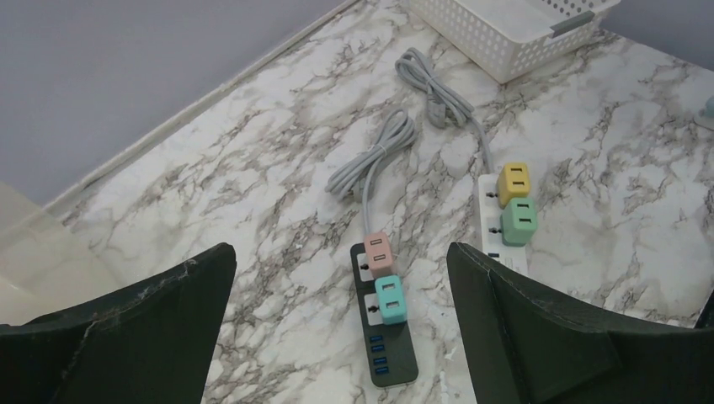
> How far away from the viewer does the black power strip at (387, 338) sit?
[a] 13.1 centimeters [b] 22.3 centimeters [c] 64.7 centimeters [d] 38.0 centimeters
[d]
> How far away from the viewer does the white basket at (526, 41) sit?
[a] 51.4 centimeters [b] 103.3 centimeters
[a]
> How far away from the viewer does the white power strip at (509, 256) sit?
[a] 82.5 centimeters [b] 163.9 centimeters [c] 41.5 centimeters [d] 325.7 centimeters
[c]
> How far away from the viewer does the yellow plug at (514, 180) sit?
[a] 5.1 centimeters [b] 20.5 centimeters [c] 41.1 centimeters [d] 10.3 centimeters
[c]
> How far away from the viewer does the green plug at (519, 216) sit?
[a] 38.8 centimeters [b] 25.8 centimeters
[a]
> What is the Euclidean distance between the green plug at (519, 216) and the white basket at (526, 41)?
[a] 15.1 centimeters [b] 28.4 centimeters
[b]
